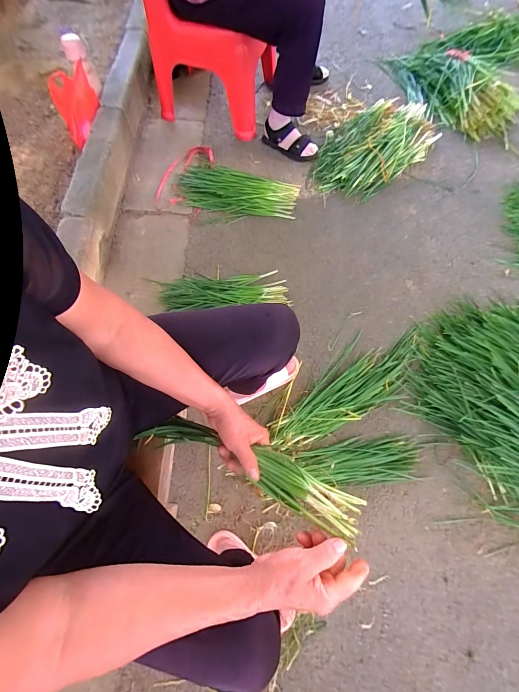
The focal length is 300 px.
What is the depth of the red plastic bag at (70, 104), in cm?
112.4
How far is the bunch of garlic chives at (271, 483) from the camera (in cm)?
45.2
